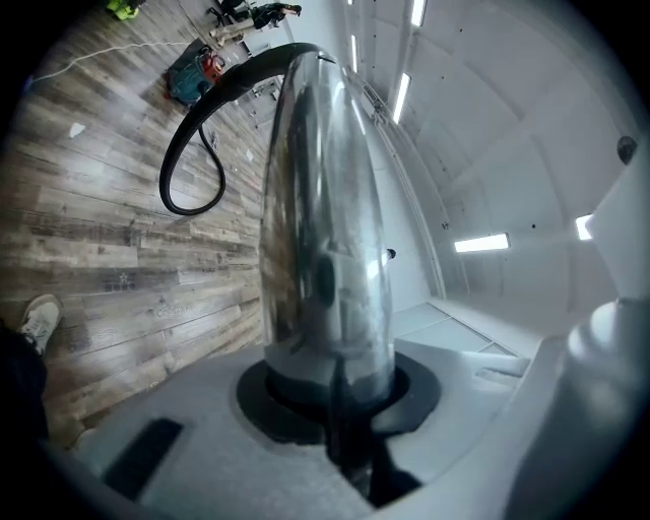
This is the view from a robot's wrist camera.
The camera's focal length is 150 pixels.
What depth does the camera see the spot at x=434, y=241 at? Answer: 3469 millimeters
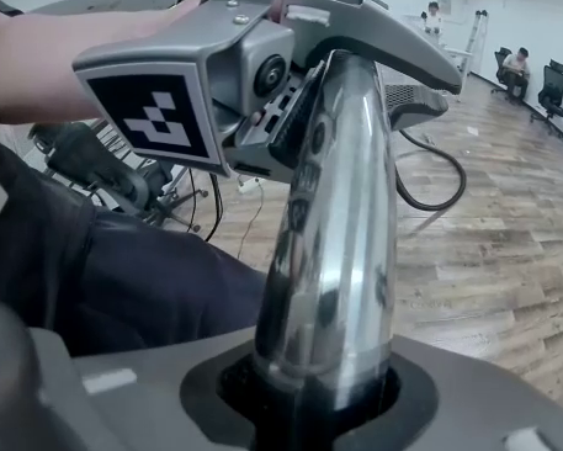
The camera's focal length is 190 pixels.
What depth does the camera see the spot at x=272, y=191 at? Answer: 1419 millimeters
